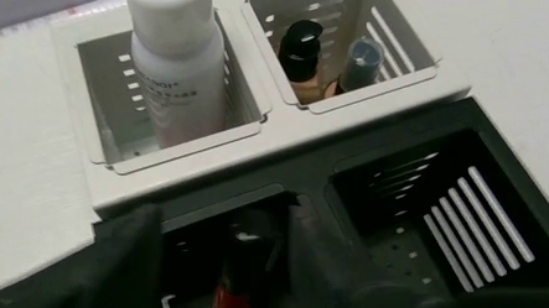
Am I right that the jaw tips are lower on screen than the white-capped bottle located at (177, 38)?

Yes.

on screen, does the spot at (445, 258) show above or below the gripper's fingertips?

Below.

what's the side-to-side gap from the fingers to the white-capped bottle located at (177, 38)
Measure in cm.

Left 2.2 centimeters.

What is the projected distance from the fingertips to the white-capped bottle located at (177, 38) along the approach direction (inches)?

3.5 inches.

